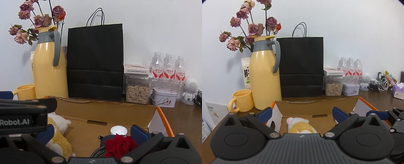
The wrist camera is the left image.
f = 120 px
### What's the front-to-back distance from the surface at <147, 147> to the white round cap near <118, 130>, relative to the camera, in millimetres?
Approximately 197 mm.

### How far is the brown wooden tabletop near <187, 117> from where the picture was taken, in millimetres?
Approximately 337 mm.

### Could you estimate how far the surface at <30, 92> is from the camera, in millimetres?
Approximately 418 mm.

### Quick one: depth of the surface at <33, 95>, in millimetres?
Approximately 429 mm.

